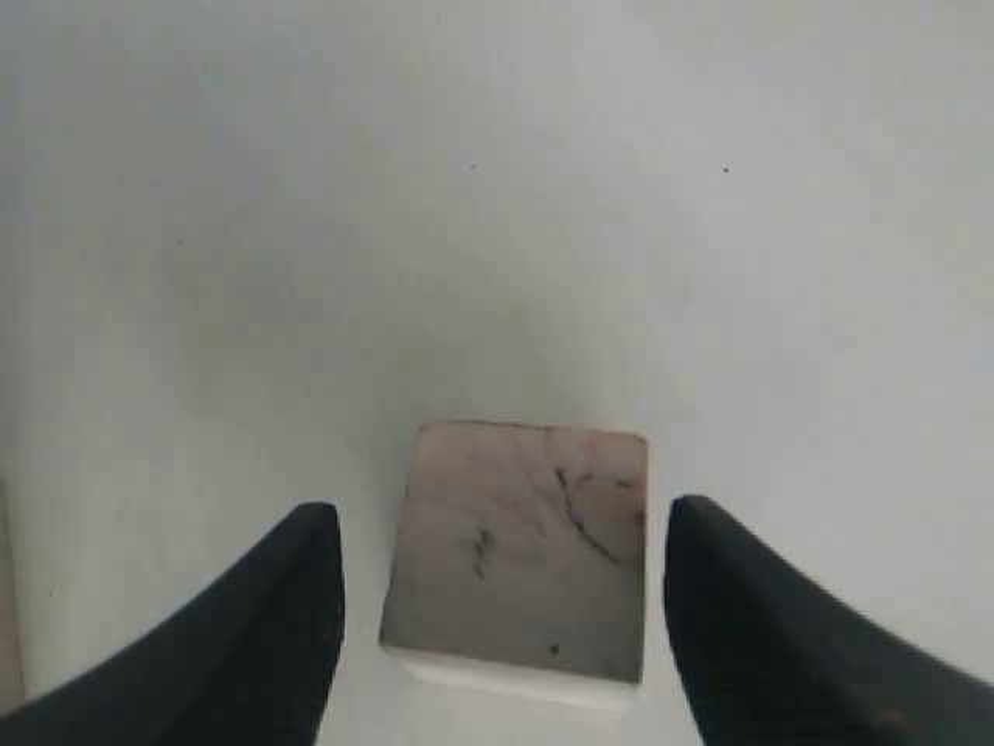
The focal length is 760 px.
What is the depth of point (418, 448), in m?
0.138
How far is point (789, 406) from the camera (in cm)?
18.2
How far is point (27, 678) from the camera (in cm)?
15.9
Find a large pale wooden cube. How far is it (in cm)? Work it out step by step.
Pixel: (516, 594)
Opposite edges: (397, 545), (644, 574)
Size in pixels = √((644 - 397)² + (574 - 545)²) = 249 px
Physical size ≈ 4.1 cm
Distance from the camera = focal length × physical size / size in pixels = 760 × 4.1 / 249 = 12.5 cm
